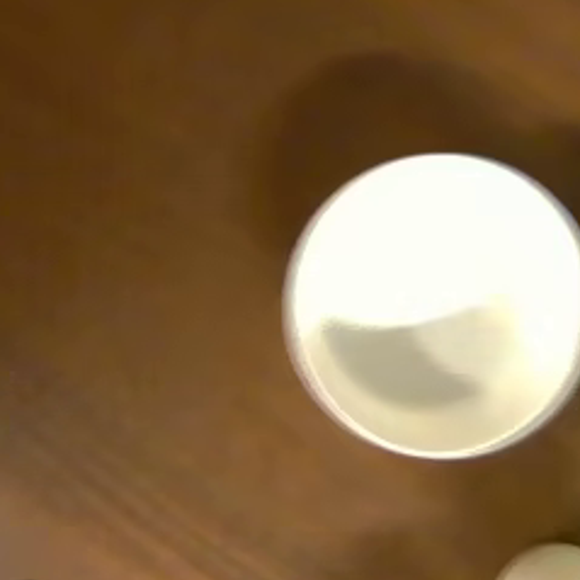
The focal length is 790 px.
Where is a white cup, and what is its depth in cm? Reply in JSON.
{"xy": [442, 294], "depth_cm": 36.0}
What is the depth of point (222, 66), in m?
0.36
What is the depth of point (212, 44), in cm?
35.7
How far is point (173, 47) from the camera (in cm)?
35.7
